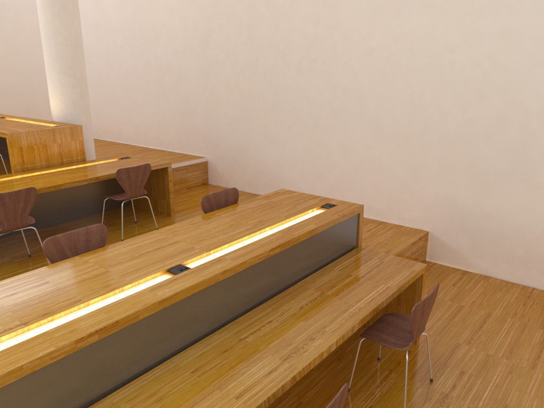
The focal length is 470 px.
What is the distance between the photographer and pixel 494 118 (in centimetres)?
409

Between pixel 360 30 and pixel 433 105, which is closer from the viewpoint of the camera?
pixel 433 105

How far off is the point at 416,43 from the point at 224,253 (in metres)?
2.93

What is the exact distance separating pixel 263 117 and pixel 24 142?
260 centimetres

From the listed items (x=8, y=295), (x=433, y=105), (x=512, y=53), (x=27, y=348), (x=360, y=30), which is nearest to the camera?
(x=27, y=348)

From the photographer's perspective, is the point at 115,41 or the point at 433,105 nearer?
the point at 433,105

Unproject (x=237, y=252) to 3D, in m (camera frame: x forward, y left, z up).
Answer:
(2.60, 0.19, -0.27)

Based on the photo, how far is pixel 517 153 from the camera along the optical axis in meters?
4.04

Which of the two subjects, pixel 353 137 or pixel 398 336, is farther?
pixel 353 137

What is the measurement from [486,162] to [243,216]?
238cm

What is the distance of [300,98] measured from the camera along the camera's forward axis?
17.4 ft

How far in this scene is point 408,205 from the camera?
4.78 metres

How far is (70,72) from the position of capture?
5244 millimetres

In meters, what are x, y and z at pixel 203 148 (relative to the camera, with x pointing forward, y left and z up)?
(6.50, 0.94, 0.77)

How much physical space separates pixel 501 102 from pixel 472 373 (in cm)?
230

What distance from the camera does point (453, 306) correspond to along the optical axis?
3.87 m

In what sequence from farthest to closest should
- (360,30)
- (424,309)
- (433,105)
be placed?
(360,30) > (433,105) > (424,309)

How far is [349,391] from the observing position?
2.86m

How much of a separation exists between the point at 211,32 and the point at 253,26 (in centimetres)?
71

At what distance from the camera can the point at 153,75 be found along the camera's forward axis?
22.4 ft

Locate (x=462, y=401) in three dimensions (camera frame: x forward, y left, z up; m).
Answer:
(2.78, -1.12, -1.17)

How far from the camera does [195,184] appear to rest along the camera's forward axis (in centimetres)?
639

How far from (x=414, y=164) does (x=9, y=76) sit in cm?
671
